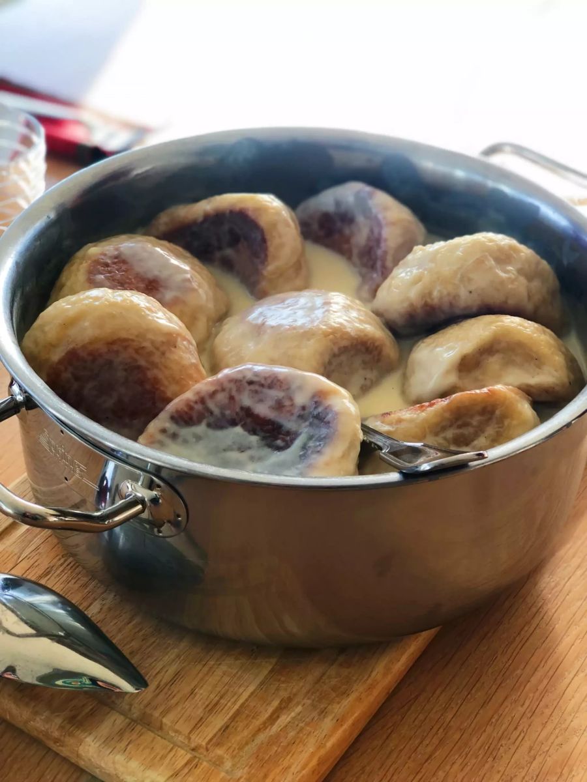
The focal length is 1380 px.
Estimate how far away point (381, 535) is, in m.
0.52
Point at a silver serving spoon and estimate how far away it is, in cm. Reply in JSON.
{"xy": [417, 453], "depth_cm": 53.3}
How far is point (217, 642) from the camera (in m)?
0.58
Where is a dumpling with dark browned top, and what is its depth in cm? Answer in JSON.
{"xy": [262, 423], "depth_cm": 55.2}
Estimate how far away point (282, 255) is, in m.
0.68
